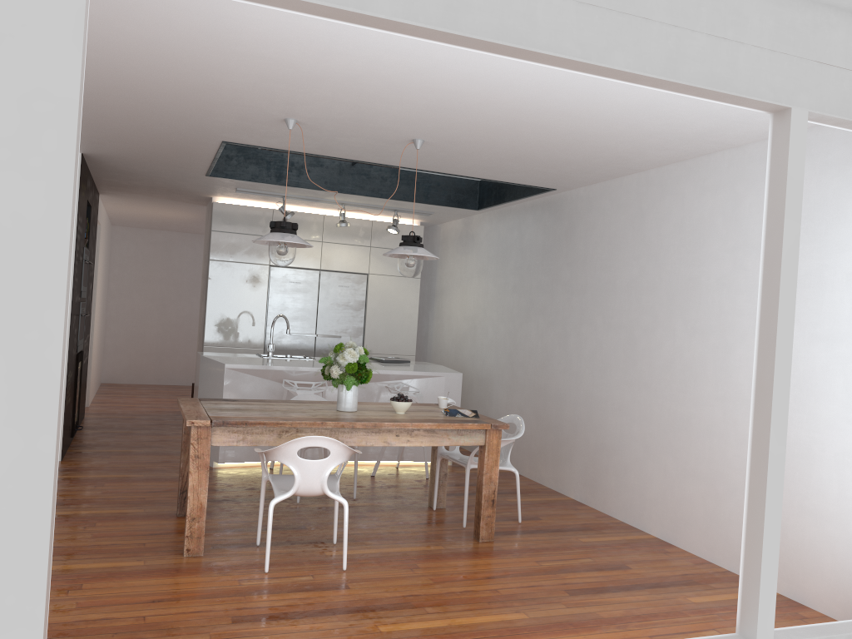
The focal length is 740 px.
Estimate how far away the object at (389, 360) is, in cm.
726.7
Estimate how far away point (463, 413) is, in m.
4.838
